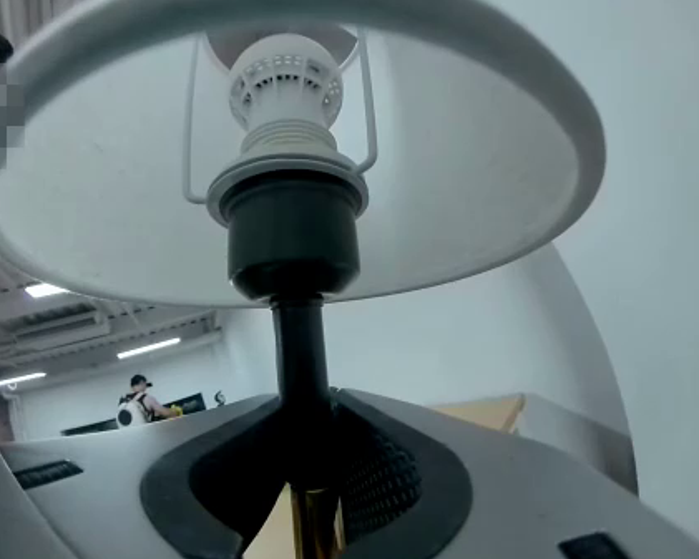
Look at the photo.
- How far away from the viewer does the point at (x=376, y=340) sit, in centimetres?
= 134.0
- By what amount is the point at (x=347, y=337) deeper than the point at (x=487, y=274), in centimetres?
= 71.2
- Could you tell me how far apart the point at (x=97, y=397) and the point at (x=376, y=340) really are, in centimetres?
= 642.1
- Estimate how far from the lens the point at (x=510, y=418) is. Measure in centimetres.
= 66.5
